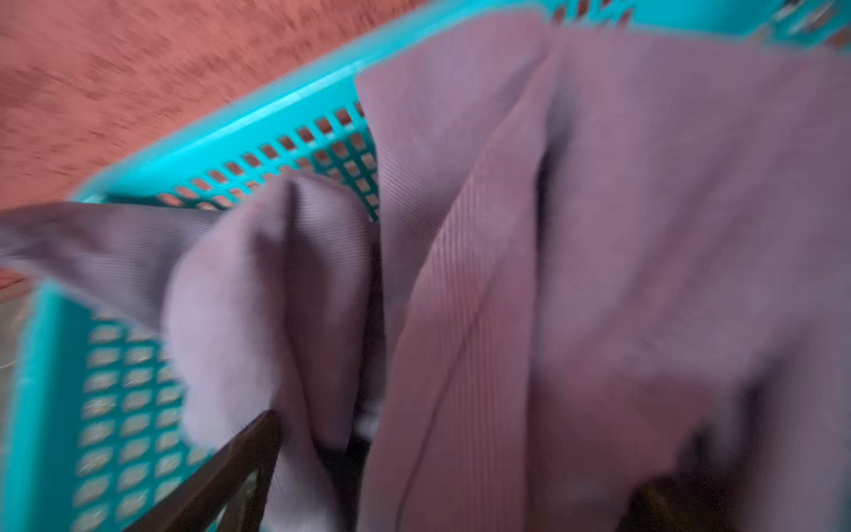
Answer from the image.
- What is the two-direction offset between the gripper axis and the teal basket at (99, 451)?
- 5.9 inches left and 2.0 inches down should do it.
- how much do we shift the wrist sideways to center the fingers on the cloth at (616, 185)
- 2.0 inches right to line up with the cloth at (616, 185).
- Compute the distance along the gripper's forward axis from the finger tips to the cloth at (616, 185).
- 0.6 inches along the approach axis.
